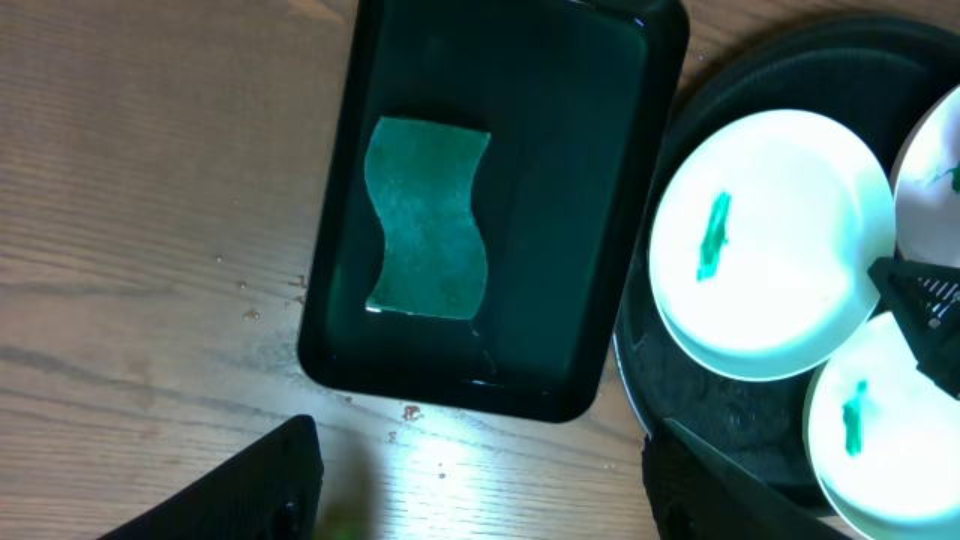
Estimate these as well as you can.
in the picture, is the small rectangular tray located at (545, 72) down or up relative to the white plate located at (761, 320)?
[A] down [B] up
B
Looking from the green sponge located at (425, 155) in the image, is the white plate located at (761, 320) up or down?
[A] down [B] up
A
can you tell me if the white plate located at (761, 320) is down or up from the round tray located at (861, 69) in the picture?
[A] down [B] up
A
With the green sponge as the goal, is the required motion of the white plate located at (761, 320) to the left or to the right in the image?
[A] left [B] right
A
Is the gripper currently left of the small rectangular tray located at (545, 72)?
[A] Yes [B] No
A
